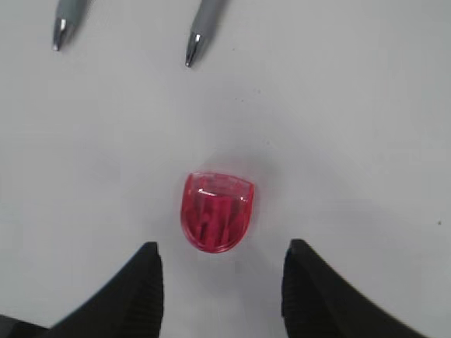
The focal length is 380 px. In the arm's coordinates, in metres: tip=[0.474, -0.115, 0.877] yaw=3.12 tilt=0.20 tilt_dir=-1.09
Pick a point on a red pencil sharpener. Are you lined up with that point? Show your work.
Red pencil sharpener: at (216, 212)
Spot straight below the gripper: (231, 182)
Error right in the picture: about -0.007 m
Error up in the picture: about -0.016 m
Picture right, in the arm's axes = (cos(yaw), sin(yaw)) = (cos(3.12), sin(3.12)) = (-1.000, 0.022)
Picture up, in the arm's axes = (-sin(yaw), cos(yaw)) = (-0.022, -1.000)
Move = error right * picture right + error up * picture up = -0.007 * (-1.000, 0.022) + (-0.016) * (-0.022, -1.000) = (0.007, 0.016) m
Goal = tip + move = (0.474, -0.115) + (0.007, 0.016) = (0.481, -0.099) m
Distance to move = sqrt(0.007^2 + 0.016^2) = 0.017 m
Lined up (within 0.02 m)? 0.017 < 0.02, so yes
